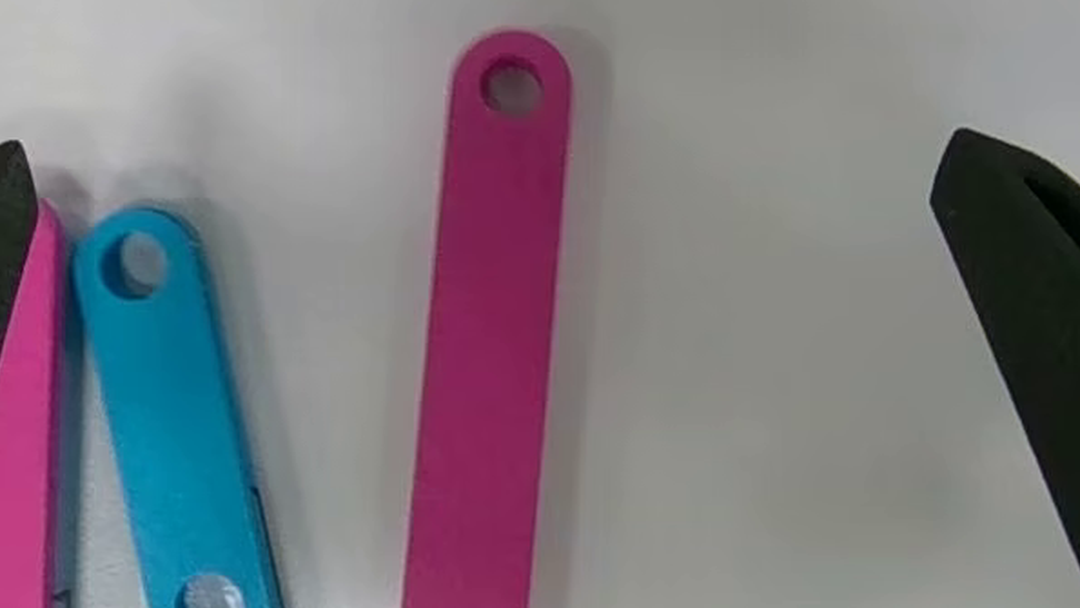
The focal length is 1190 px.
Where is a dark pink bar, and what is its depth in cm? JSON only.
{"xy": [480, 431], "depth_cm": 16.7}
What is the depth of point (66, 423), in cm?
18.0
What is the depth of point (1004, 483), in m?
0.165
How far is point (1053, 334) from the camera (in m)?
0.102
